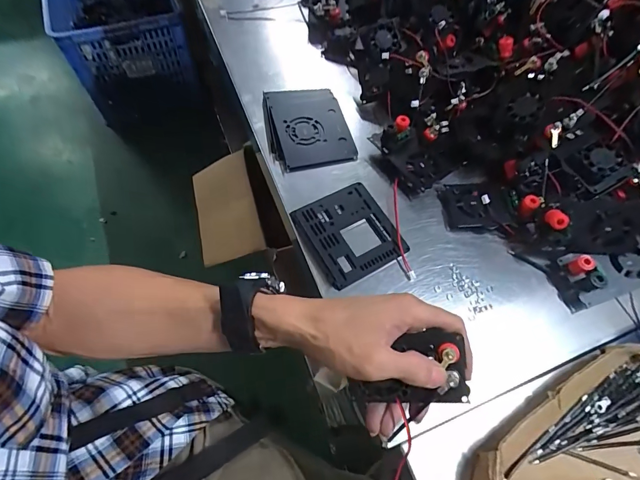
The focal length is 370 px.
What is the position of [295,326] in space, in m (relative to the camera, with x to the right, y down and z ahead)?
(-0.019, 0.067, 0.286)

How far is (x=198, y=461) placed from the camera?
1.299ft

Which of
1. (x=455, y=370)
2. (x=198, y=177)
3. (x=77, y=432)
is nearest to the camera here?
(x=455, y=370)

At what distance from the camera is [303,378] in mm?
1058

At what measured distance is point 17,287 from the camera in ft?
0.919

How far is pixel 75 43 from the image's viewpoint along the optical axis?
1.200 m

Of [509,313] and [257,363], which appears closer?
[509,313]

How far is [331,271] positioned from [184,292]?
137 millimetres

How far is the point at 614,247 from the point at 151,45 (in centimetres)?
148.8

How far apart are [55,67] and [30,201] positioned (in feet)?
1.979

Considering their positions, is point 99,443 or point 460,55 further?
point 460,55

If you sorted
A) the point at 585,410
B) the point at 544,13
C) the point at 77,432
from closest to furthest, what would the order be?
the point at 585,410
the point at 77,432
the point at 544,13

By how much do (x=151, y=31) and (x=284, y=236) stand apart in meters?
0.905

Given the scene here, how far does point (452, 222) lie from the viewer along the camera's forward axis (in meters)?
0.402

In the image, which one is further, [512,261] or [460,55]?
[460,55]

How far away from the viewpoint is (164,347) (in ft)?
1.063

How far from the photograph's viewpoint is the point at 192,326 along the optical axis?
12.42 inches

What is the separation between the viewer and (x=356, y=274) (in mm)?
367

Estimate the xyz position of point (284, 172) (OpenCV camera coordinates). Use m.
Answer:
(-0.041, -0.079, 0.426)

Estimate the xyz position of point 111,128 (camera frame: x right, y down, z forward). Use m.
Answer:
(-0.830, -0.446, 1.470)

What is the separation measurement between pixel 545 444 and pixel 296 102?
43.9cm

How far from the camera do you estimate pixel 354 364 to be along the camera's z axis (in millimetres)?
261

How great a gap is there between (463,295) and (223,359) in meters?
0.859
